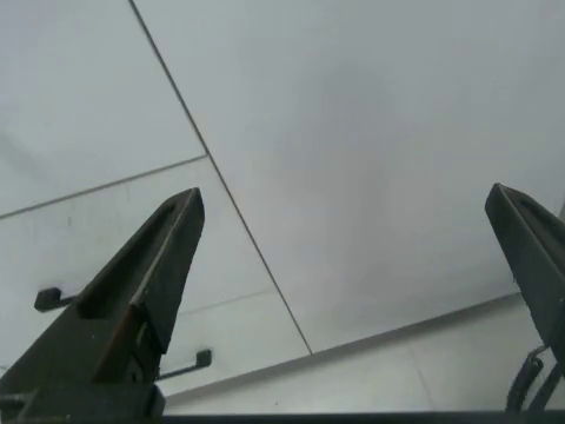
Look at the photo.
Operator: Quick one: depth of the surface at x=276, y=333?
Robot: 57.3 centimeters.
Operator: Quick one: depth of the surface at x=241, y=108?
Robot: 30.7 centimeters.
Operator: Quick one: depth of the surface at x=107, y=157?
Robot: 32.1 centimeters.
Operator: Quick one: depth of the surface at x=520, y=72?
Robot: 32.2 centimeters.
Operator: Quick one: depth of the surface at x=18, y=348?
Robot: 49.7 centimeters.
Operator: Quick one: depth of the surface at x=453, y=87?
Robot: 32.2 centimeters.
